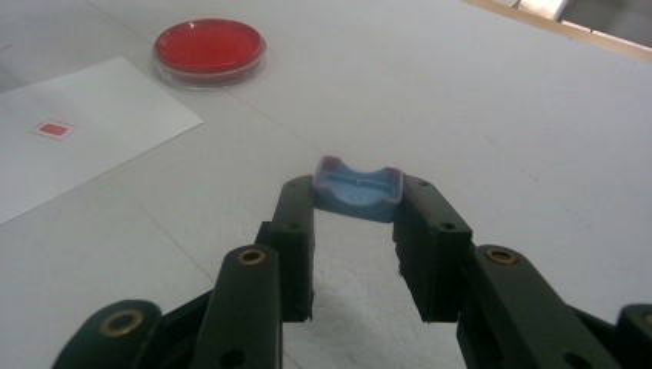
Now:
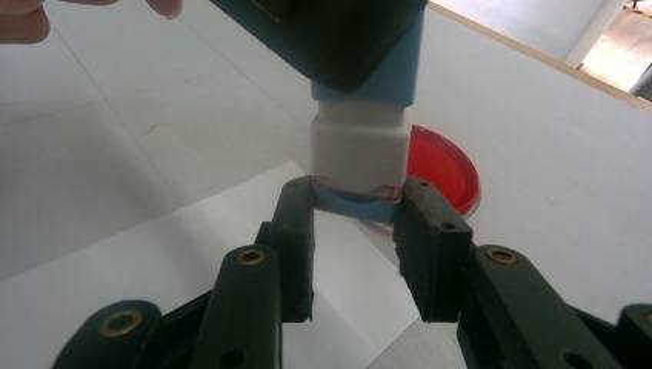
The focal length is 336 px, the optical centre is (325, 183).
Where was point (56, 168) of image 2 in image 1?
out of view
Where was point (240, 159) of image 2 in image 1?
[78, 59]
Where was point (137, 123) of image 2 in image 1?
out of view
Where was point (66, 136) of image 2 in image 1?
out of view
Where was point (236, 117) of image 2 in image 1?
[81, 35]
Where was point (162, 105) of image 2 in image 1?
[16, 32]
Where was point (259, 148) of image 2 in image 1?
[96, 51]
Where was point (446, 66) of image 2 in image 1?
out of view
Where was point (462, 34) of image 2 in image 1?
out of view
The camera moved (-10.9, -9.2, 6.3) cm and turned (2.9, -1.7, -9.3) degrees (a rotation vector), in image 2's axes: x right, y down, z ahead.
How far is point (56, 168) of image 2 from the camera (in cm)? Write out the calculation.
Same point in image 1: out of view, so can't triangulate
Depth by eye ≈ 16.4 cm
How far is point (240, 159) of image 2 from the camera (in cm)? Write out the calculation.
Same point in image 1: (78, 59)
Lens distortion: small
Without the rotation = (78, 59) rotated by (-2.9, 1.7, 9.3) degrees = (118, 44)
Shift in x = 118 - 240 = -122 px
Pixels from centre = 118 - 325 = -207 px
Depth = (focal length * move right - pixels from centre * move ahead) / shift = (336 * (-10.9) - (-207) * 6.3) / (-122) = (-3662.4 - (-1304.1)) / (-122) = -2358.3 / (-122) = 19.3 cm
